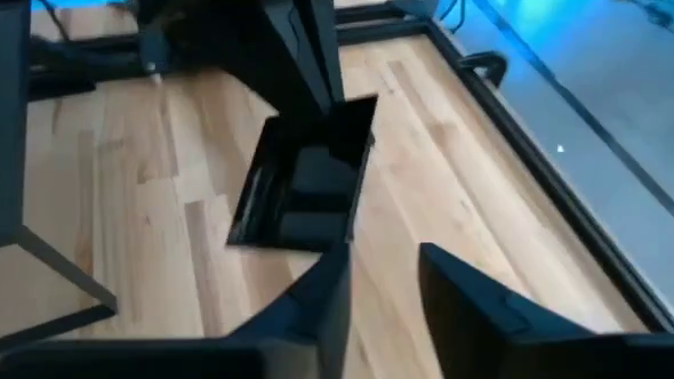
Would you say the point at column 247, row 298 or the point at column 457, row 47 is farther from the camera?
Options: the point at column 247, row 298 | the point at column 457, row 47
the point at column 457, row 47
Would you say the point at column 71, row 39 or the point at column 641, row 81 is farther from the camera?
Options: the point at column 71, row 39 | the point at column 641, row 81
the point at column 641, row 81
Would you say the point at column 672, row 187 or the point at column 451, row 115 is farther from the camera?
Options: the point at column 672, row 187 | the point at column 451, row 115
the point at column 672, row 187
Checking: how far is the point at column 247, row 298 from the point at column 451, row 115?
Options: 35.6 cm | 19.2 cm
35.6 cm
From where this photo was taken, how far away is the point at column 660, row 128?
Options: 183.1 cm | 366.9 cm | 91.4 cm
183.1 cm
